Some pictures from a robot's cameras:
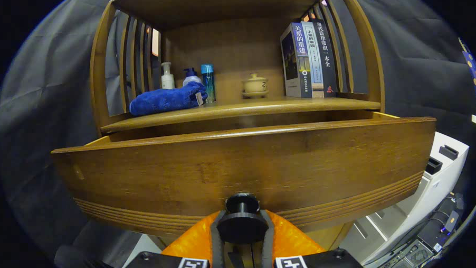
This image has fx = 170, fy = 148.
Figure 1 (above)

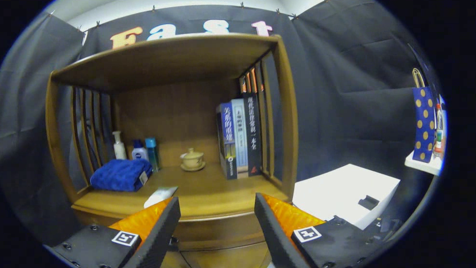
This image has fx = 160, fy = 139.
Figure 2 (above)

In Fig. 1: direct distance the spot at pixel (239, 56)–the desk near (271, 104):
44.1 cm.
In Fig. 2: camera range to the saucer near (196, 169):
55.8 cm.
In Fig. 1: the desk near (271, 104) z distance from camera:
26.8 cm.
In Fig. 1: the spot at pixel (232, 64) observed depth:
61.1 cm.
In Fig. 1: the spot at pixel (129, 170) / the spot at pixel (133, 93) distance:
37.6 cm.
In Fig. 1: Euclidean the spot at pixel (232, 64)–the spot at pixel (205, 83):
14.3 cm.
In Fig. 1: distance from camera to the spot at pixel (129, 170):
14.0 cm.
